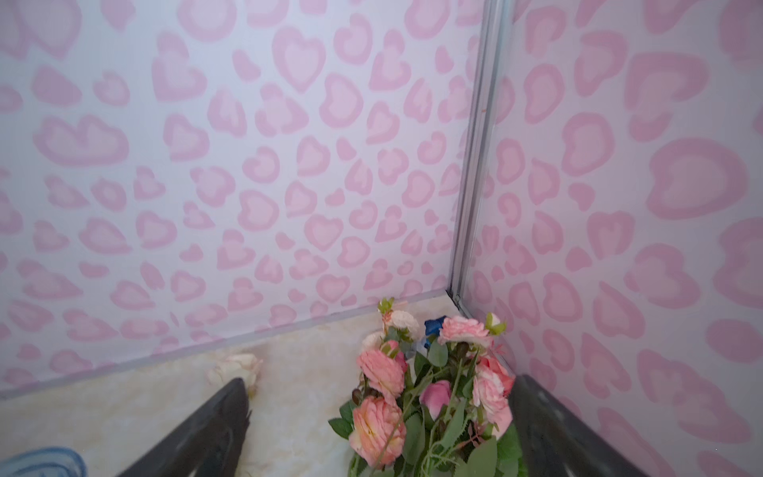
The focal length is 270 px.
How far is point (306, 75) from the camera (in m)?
0.40
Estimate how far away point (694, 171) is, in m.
0.24
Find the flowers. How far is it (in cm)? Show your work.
Pixel: (384, 372)
Edge pixels: (361, 353), (402, 391)
Size in pixels = √((402 - 361)² + (391 - 353)²) = 56 px
Physical size ≈ 7.5 cm
Distance = focal length · physical size / size in pixels = 270 · 7.5 / 56 = 36.2 cm
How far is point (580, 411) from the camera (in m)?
0.40
